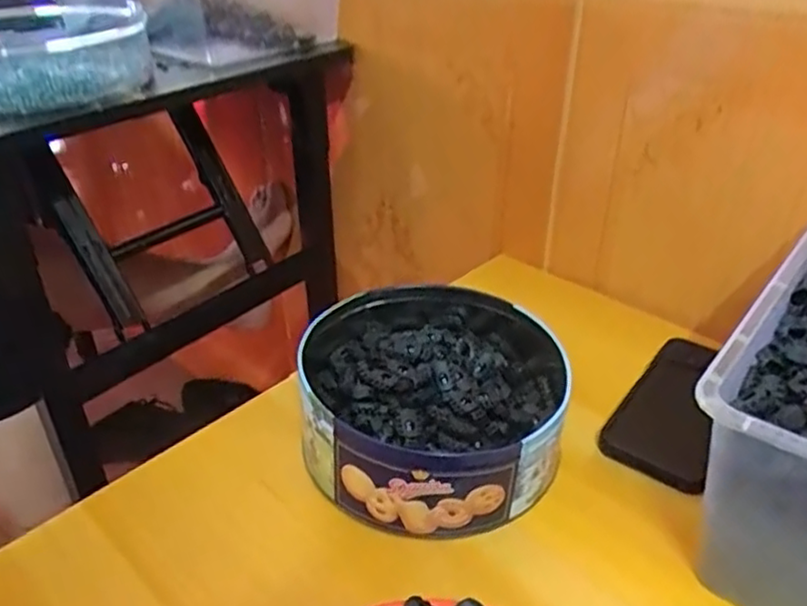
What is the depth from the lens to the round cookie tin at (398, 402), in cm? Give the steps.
Edges: (300, 407), (568, 407)
Physical span across the view ≈ 19.8 cm
Apparent span = 568 - 300 = 268 px
Focal length ≈ 670 px
Distance from the camera = focal length × physical span / apparent span = 670 × 19.8 / 268 = 49.5 cm
